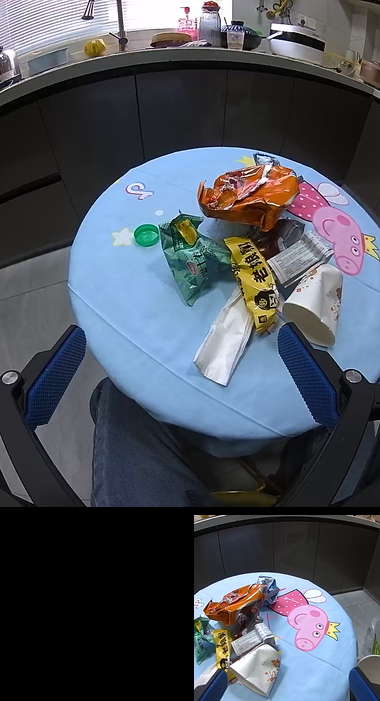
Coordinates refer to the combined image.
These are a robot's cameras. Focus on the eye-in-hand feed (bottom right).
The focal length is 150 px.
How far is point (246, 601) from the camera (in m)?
0.296
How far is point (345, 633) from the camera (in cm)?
36.5
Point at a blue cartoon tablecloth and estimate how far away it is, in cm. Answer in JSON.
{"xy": [313, 684], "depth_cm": 27.7}
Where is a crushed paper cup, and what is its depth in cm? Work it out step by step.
Pixel: (259, 671)
Endpoints: (242, 656), (276, 677)
Size in the image = √((276 − 242)² + (677 − 656)²) = 40 px
Physical size ≈ 7.2 cm
Distance = focal length × physical size / size in the image = 150 × 7.2 / 40 = 27.0 cm
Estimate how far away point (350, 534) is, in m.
0.982
